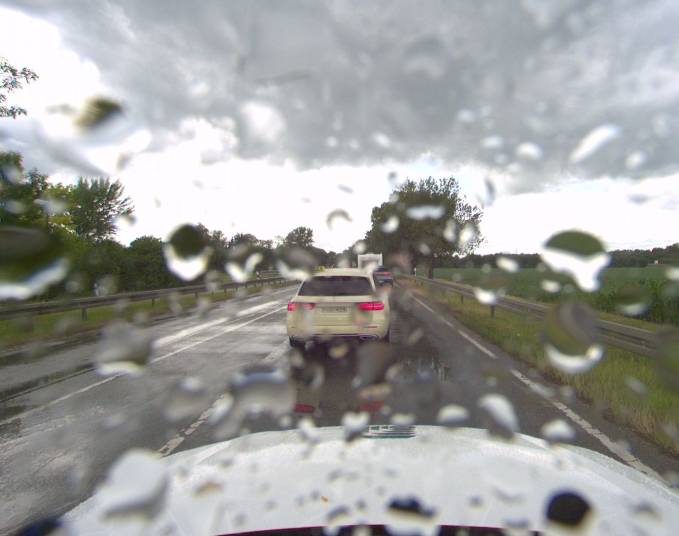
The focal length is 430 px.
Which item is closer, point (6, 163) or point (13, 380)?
point (13, 380)

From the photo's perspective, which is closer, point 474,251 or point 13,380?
point 13,380

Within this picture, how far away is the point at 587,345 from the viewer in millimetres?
7390

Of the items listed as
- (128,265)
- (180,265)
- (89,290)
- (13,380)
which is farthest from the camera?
(180,265)

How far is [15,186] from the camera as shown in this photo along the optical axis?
27840mm

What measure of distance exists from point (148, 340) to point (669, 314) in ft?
56.6

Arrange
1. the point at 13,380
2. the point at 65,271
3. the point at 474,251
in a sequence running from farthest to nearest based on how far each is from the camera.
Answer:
the point at 474,251, the point at 65,271, the point at 13,380

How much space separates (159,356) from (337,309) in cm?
325

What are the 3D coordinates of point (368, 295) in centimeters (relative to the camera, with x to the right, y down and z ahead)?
(51, 44, 715)

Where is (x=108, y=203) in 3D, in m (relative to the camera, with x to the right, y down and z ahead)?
(-24.35, -6.85, 48.57)

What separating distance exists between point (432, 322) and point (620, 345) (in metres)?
6.01

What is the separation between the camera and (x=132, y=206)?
165 ft

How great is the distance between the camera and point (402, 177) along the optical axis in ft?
151

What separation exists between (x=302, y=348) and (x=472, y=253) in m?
37.3

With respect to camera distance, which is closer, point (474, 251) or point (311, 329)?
point (311, 329)

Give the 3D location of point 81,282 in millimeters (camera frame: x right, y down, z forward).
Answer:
(-19479, 1082, 35019)

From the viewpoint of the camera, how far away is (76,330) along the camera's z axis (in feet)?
38.1

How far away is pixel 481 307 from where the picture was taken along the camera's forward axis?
1467cm

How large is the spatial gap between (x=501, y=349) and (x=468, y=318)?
3.89 meters

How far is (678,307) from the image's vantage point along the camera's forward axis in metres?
14.4

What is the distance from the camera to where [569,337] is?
26.8ft

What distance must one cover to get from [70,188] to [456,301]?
4749 cm

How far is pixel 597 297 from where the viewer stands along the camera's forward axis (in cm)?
2037
